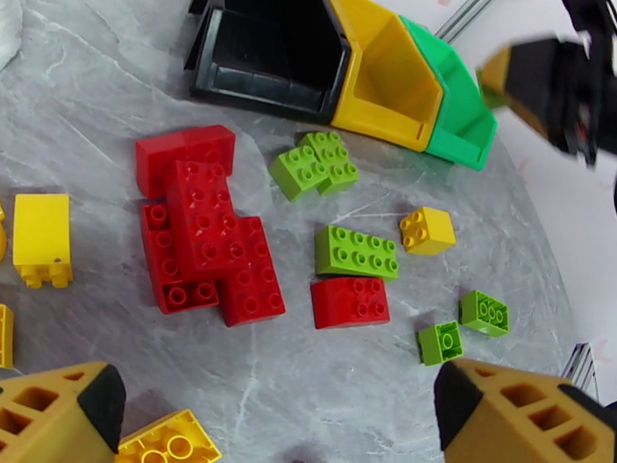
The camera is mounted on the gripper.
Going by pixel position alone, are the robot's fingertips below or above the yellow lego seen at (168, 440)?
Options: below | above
above

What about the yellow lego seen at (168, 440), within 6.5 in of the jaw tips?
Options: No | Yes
Yes

